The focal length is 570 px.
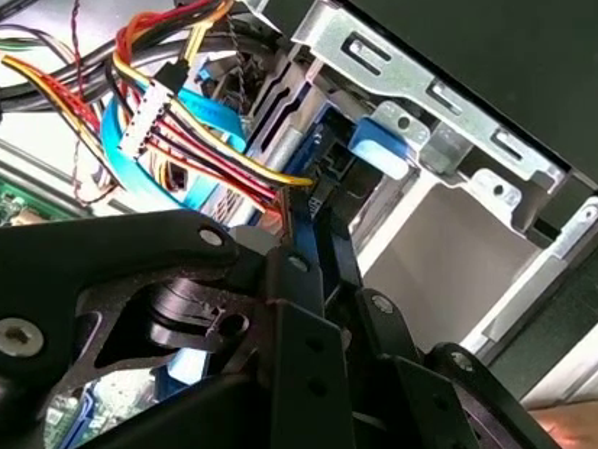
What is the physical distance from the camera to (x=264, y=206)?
0.17m

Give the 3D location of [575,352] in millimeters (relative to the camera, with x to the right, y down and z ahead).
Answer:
(191, 89, 399)

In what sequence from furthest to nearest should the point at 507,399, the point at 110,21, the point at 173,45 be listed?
the point at 110,21 → the point at 173,45 → the point at 507,399

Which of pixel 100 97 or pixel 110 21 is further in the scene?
pixel 110 21

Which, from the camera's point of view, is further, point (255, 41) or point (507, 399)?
point (255, 41)

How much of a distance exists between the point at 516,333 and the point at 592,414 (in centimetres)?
29.0

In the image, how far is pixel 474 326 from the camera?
0.18m

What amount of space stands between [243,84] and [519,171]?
0.490ft

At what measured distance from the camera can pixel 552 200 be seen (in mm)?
161

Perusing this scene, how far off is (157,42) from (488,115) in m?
0.13

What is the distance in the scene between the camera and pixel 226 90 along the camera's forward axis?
276mm

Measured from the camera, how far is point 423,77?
0.14m

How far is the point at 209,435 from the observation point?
7.5 centimetres

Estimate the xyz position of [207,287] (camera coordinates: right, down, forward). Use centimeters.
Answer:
(-1.7, 1.2, 10.5)

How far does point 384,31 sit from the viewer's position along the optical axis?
0.14 m

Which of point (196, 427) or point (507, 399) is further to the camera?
point (507, 399)

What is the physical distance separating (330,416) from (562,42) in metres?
0.11

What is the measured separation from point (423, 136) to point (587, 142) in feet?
0.13

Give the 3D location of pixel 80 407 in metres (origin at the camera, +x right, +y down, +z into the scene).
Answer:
(-0.137, 0.115, 0.344)

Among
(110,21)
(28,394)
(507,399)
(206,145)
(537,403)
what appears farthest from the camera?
(537,403)

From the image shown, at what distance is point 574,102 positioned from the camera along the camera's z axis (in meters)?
0.15

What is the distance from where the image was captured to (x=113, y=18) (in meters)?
0.28

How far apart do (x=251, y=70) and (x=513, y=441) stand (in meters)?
0.20
